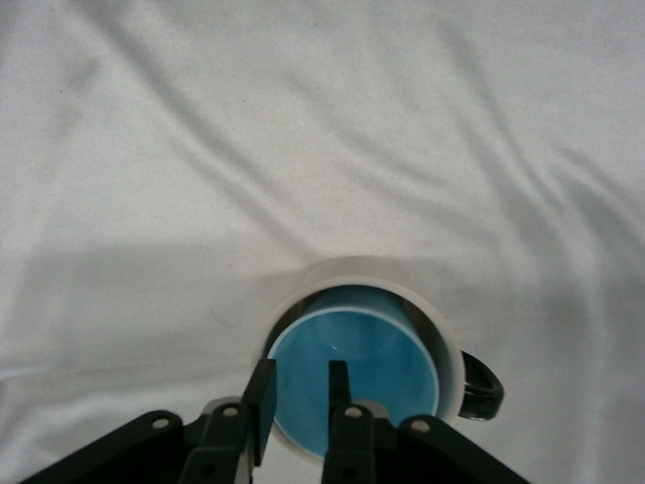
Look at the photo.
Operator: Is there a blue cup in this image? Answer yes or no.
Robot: yes
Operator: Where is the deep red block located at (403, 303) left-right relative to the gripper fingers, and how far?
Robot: No deep red block in view, so I can't say.
